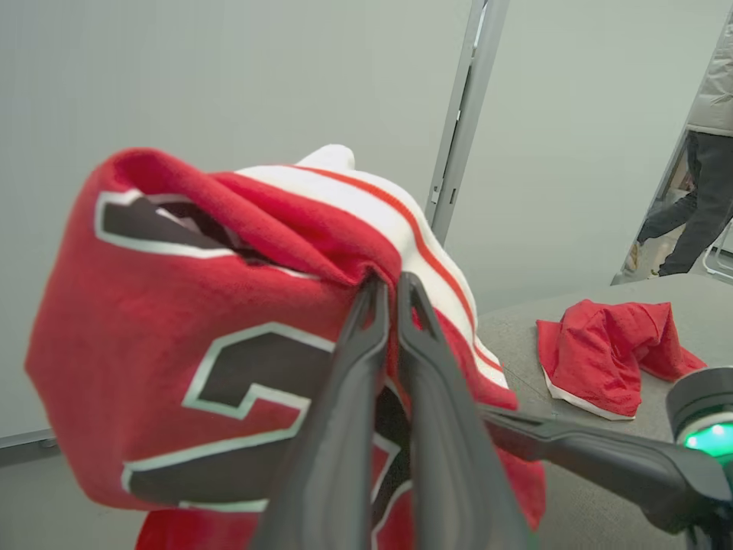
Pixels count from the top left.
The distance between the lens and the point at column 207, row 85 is 50.9 cm.
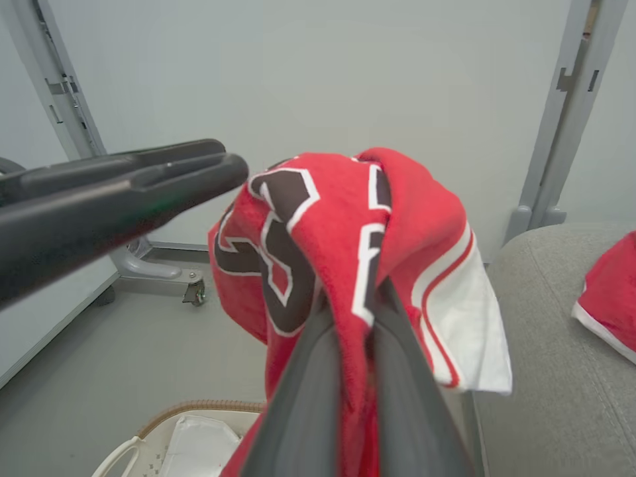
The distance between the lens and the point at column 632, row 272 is 25.2 cm.
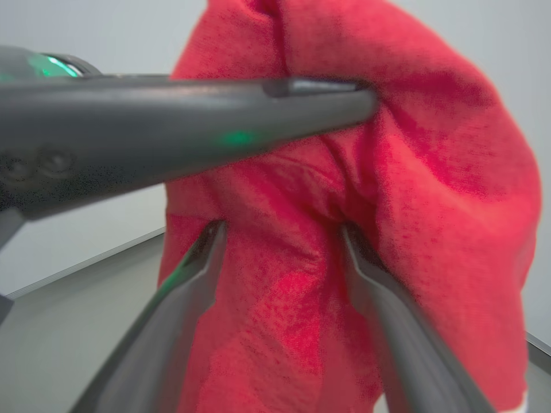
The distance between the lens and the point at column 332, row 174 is 9.8 cm.
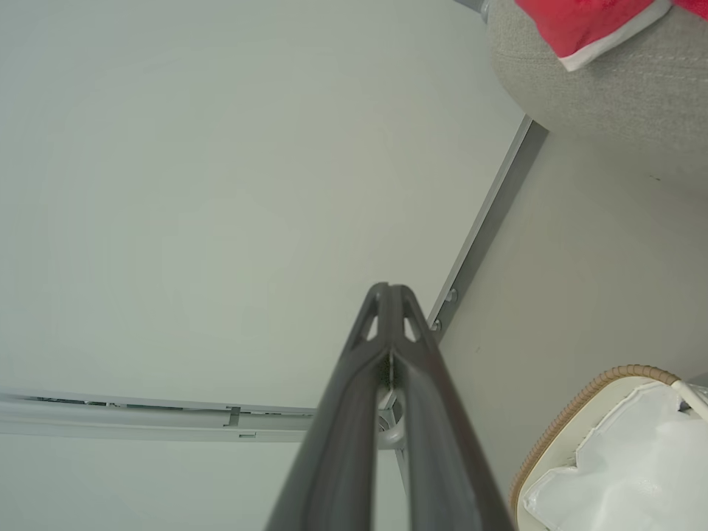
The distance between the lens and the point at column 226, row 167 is 65.5 cm.
